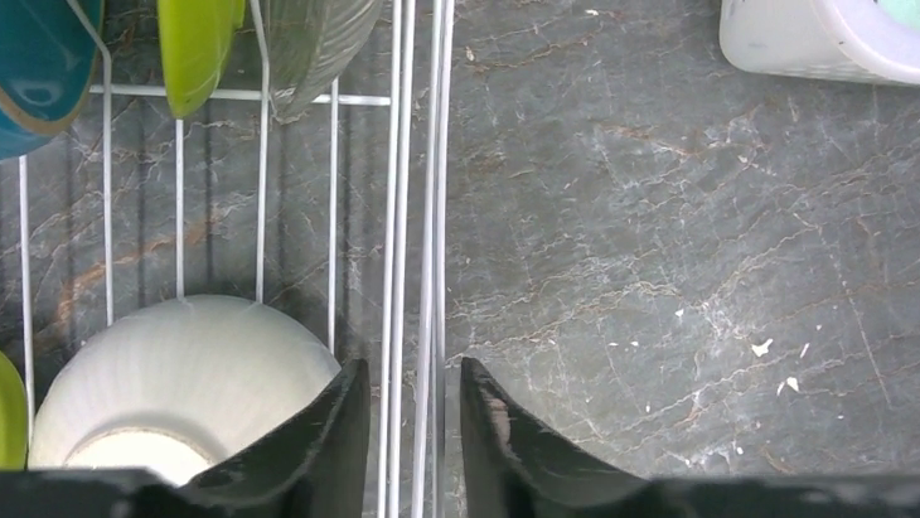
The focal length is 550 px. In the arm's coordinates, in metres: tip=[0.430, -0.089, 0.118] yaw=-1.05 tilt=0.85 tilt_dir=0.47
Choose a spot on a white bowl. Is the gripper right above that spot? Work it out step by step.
White bowl: pixel (206, 368)
Going straight down, the gripper lands at: (402, 338)
Gap right in the picture ≈ -0.064 m
Gap up in the picture ≈ -0.003 m
Picture right, in the arm's axes = (cos(yaw), sin(yaw)) = (cos(-1.05), sin(-1.05)) = (0.498, -0.867)
Picture up, in the arm's axes = (-sin(yaw), cos(yaw)) = (0.867, 0.498)
Move = gap right · picture right + gap up · picture up = -0.064 · (0.498, -0.867) + (-0.003) · (0.867, 0.498) = (-0.034, 0.054) m
Target = tip + move = (0.430, -0.089) + (-0.034, 0.054) = (0.396, -0.035) m
Distance to move = √((-0.034)² + 0.054²) = 0.064 m
Lined up (within 0.02 m)? 0.064 ≥ 0.02, so no
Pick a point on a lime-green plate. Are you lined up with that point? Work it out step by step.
Lime-green plate: pixel (198, 69)
Going straight down, the gripper lands at: (402, 338)
Gap right in the picture ≈ -0.061 m
Gap up in the picture ≈ 0.087 m
Picture right, in the arm's axes = (cos(yaw), sin(yaw)) = (cos(-1.05), sin(-1.05)) = (0.498, -0.867)
Picture up, in the arm's axes = (-sin(yaw), cos(yaw)) = (0.867, 0.498)
Move = gap right · picture right + gap up · picture up = -0.061 · (0.498, -0.867) + 0.087 · (0.867, 0.498) = (0.045, 0.096) m
Target = tip + move = (0.430, -0.089) + (0.045, 0.096) = (0.475, 0.007) m
Distance to move = √(0.045² + 0.096²) = 0.106 m
Lined up (within 0.02 m)? 0.106 ≥ 0.02, so no
